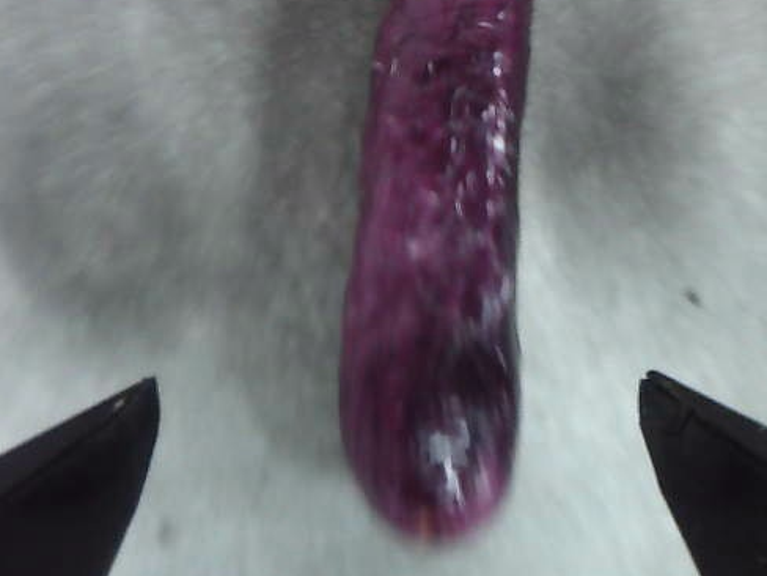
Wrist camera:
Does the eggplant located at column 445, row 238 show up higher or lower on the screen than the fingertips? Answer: Higher
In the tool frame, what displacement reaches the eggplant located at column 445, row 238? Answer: 0.010 m right; 0.021 m up; 0.032 m forward
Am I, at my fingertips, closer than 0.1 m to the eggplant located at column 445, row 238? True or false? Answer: True
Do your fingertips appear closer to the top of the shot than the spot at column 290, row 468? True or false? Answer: True
